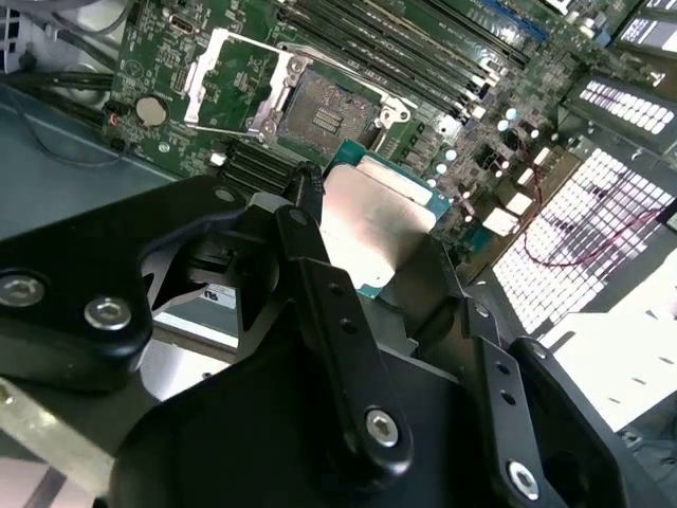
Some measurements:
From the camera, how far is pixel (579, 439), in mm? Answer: About 92 mm
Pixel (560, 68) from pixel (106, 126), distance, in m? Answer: About 0.325 m
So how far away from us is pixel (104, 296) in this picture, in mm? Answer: About 67 mm
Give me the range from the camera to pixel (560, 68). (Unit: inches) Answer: About 11.3 in
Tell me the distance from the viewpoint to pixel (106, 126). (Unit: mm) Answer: About 303 mm
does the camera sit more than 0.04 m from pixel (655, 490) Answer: Yes
